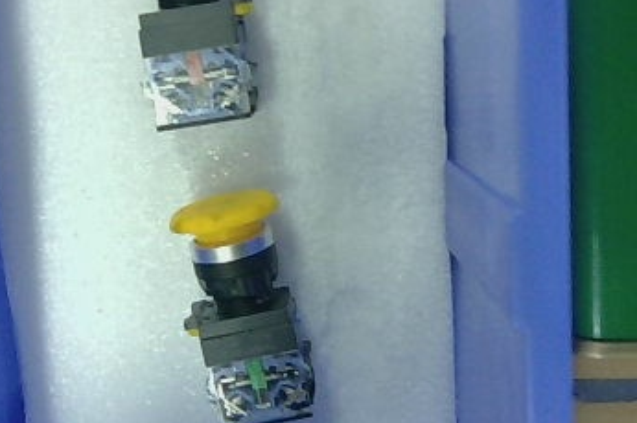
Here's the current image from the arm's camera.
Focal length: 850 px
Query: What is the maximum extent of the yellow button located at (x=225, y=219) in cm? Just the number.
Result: 3.8
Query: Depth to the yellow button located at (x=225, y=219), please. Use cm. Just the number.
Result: 29.2
